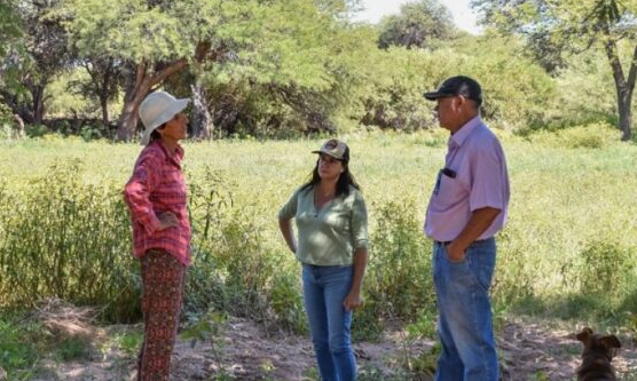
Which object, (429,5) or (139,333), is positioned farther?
(429,5)

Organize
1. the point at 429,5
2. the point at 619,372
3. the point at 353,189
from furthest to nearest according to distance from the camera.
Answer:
1. the point at 429,5
2. the point at 619,372
3. the point at 353,189

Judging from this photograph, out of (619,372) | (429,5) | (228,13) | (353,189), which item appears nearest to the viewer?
(353,189)

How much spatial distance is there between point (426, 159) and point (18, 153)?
980 centimetres

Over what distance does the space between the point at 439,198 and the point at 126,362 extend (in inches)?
96.9

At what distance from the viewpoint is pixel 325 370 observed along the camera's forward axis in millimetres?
4594

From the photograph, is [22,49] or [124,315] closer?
[124,315]

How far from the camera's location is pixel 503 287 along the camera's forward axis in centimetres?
771

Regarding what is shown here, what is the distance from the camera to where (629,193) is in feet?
43.4

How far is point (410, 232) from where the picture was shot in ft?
24.3

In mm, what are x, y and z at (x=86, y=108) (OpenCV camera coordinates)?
(-12766, -4540, 44341)

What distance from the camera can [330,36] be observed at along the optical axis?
32.9 metres

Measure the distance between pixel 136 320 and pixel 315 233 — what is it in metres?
2.69

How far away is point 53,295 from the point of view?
255 inches

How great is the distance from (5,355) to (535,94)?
40257 millimetres

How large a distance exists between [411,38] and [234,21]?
140 ft

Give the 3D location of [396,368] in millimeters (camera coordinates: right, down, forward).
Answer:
(539, 1227, 5549)

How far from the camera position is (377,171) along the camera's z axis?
17074 mm

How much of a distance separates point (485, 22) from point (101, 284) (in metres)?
27.2

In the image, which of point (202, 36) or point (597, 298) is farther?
point (202, 36)

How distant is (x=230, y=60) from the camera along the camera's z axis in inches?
1177

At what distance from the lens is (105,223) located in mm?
6634

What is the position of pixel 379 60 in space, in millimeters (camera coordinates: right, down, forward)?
(2599, -5541, 34412)
